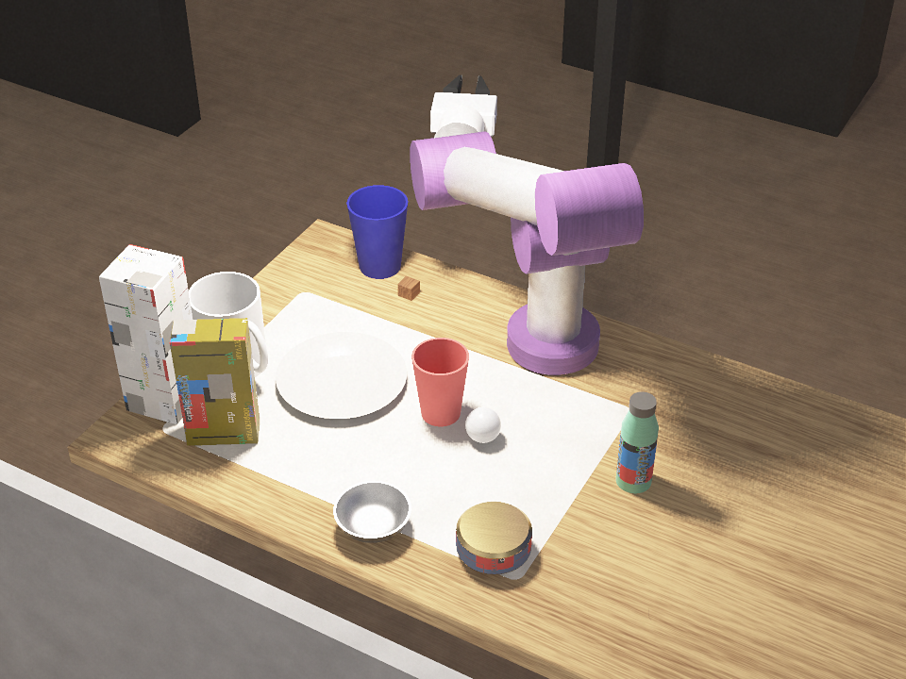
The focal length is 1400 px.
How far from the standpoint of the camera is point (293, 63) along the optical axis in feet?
12.849

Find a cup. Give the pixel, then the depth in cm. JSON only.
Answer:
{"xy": [440, 379], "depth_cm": 166.8}

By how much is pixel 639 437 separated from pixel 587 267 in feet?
5.377

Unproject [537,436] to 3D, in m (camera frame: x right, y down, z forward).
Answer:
(0.104, 0.119, 1.718)

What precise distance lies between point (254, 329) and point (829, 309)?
5.674 feet

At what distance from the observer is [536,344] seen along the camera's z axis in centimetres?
179.6

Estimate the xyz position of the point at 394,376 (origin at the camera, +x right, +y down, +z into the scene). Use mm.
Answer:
(-74, 47, 1784)

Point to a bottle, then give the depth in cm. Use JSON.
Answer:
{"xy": [638, 444], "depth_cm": 159.3}

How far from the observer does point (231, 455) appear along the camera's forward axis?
169.2 centimetres

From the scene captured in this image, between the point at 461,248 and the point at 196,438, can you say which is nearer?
the point at 196,438

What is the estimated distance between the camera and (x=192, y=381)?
163.8 centimetres

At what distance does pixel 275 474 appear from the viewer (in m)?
1.668

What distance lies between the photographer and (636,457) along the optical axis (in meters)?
1.607

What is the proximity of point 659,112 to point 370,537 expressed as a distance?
239.6 centimetres

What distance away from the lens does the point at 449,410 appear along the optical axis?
171.3cm

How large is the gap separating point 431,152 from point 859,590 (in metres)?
0.756

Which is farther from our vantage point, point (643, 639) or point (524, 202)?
point (524, 202)

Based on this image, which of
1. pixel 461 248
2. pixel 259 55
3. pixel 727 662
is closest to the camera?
pixel 727 662

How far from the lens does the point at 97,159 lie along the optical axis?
3.542m
